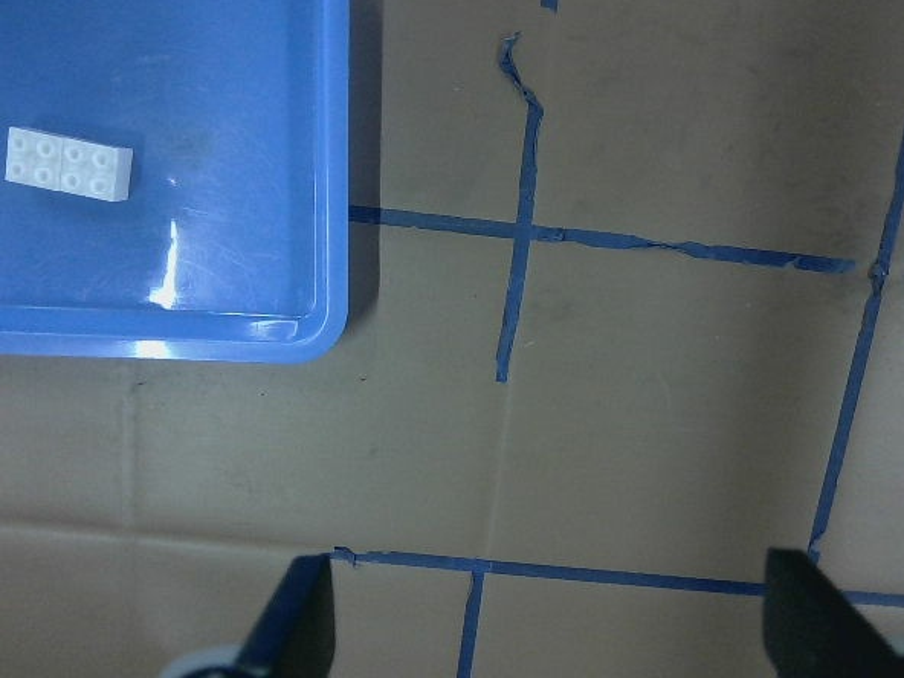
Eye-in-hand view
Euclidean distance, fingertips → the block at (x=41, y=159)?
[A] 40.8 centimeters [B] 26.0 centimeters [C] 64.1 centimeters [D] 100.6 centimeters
A
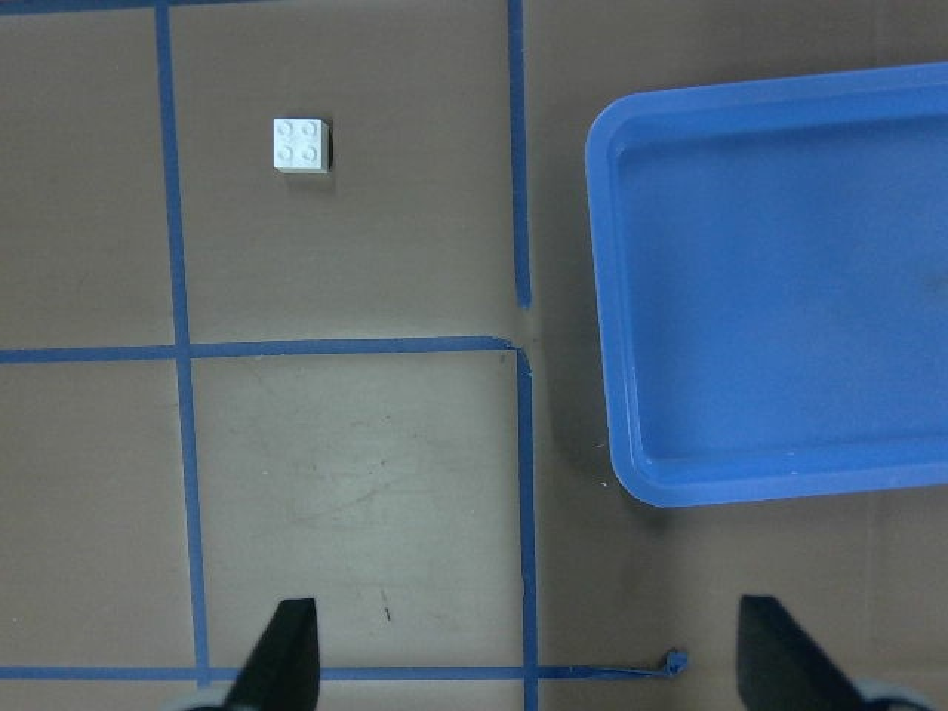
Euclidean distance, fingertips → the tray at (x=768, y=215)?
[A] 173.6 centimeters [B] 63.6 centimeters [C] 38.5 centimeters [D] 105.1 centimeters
C
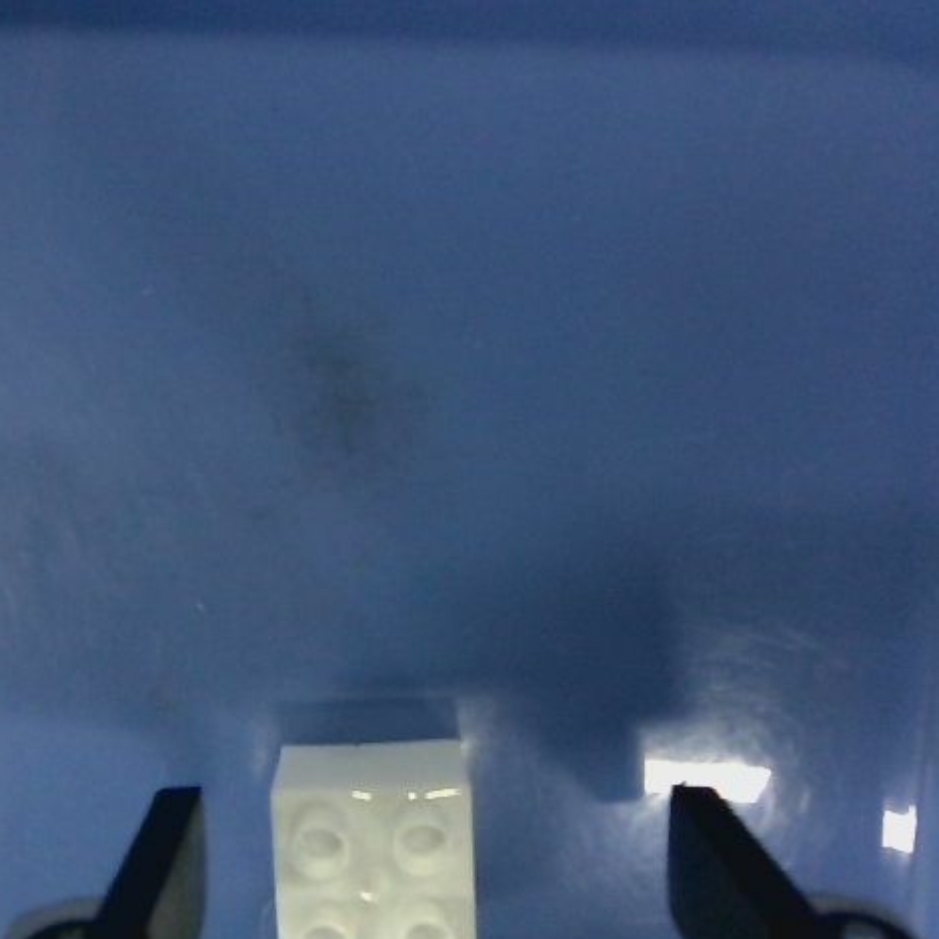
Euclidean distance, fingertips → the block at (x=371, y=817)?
1.9 centimeters.
